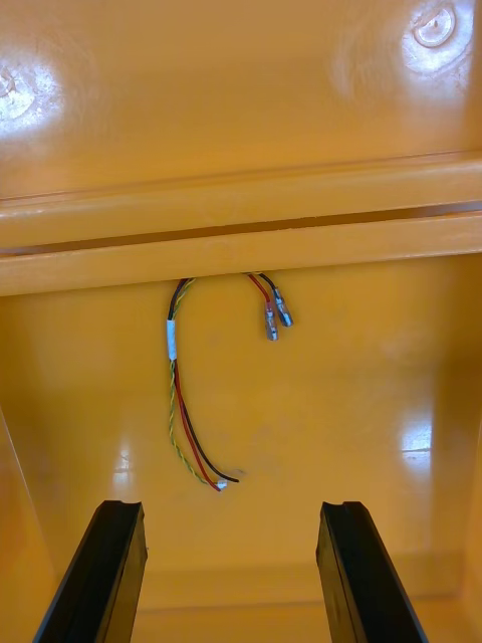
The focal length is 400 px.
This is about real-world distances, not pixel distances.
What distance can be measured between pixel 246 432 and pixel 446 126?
20.1cm

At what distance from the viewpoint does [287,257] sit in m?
0.151

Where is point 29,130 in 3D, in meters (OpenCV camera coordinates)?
(-0.101, -0.095, 0.195)

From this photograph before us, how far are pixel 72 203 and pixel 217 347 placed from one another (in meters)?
0.116

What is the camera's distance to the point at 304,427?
0.249 m

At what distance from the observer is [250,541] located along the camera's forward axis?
27.9 cm

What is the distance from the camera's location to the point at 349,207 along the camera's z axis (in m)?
0.145

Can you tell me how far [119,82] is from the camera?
0.188 m

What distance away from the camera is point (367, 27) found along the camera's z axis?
180mm

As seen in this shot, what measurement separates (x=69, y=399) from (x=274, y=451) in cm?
13.3

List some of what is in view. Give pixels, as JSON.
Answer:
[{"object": "cable", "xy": [171, 342]}]

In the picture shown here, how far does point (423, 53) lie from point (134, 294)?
7.32 inches

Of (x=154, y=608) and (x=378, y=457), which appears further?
(x=154, y=608)

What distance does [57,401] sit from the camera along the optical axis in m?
0.243

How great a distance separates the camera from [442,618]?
27.9cm

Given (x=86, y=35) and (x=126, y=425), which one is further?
(x=126, y=425)

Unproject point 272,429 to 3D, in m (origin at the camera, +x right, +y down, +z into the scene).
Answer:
(0.025, 0.068, 0.250)
